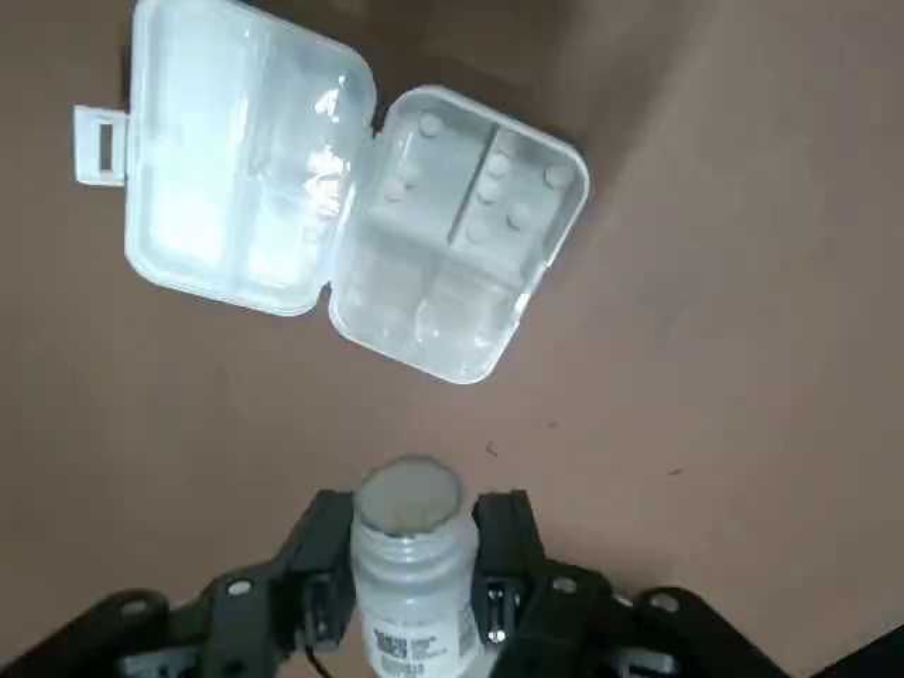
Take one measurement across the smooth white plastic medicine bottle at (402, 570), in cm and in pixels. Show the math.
Actual span ≈ 2.6 cm
Opposite edges: (353, 576), (475, 563)
Apparent span = √((475 − 353)² + (576 − 563)²) = 123 px
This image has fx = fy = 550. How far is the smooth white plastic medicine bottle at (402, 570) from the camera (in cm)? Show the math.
Depth = focal length × actual span ÷ apparent span = 550 × 2.6 ÷ 123 = 11.6 cm
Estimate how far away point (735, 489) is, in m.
0.309
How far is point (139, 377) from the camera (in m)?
0.281
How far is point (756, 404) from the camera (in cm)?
27.1
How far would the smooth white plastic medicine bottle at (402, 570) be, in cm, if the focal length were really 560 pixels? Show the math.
Depth = focal length × actual span ÷ apparent span = 560 × 2.6 ÷ 123 = 11.8 cm
